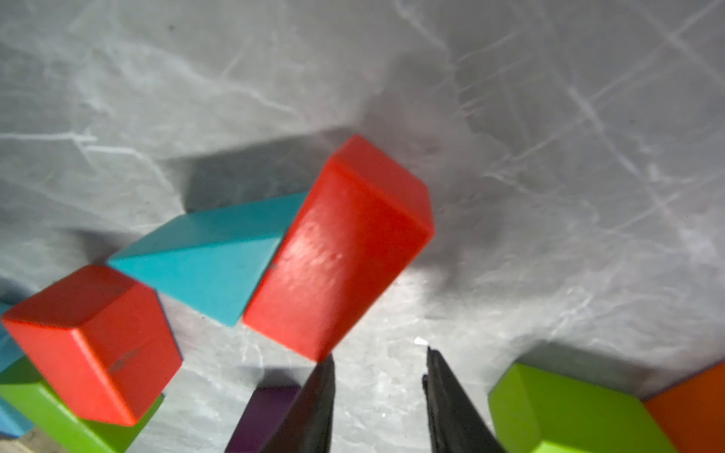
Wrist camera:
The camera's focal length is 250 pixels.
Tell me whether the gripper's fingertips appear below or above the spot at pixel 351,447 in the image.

above

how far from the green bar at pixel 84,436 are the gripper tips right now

15.4cm

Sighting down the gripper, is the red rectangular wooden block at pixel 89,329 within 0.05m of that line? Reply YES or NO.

NO

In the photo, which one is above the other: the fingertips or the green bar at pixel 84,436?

the fingertips

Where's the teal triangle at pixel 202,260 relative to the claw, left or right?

left

